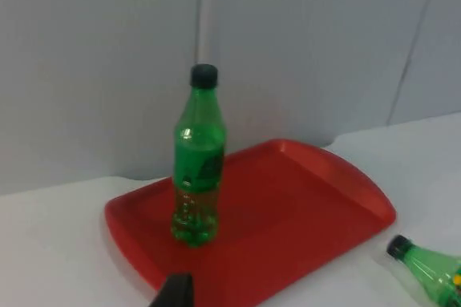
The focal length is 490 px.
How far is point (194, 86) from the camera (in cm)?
52.1
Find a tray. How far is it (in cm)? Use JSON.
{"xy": [297, 205], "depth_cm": 72.2}
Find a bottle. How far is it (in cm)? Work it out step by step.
Location: (200, 131)
Edges: (175, 154), (223, 156)
Size in pixels = √((223 − 175)² + (156 − 154)²) = 48 px
True size ≈ 5.5 cm
Distance = focal length × true size ÷ size in pixels = 490 × 5.5 ÷ 48 = 56.1 cm
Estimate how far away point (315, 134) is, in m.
0.883
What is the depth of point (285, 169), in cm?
79.7
